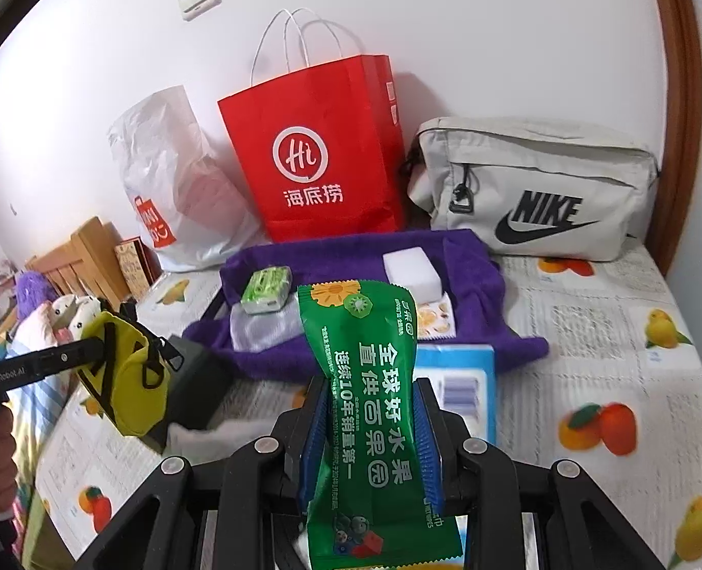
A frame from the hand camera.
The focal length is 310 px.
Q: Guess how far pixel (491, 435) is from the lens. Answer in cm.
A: around 16.7 centimeters
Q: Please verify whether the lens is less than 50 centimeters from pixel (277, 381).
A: yep
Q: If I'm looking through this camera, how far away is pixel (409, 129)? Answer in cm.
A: around 45.2 centimeters
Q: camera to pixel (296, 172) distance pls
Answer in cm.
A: around 42.4 centimeters
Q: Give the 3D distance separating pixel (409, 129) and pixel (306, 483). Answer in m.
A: around 0.498 meters
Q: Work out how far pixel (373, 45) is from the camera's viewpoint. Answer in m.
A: around 0.380 meters
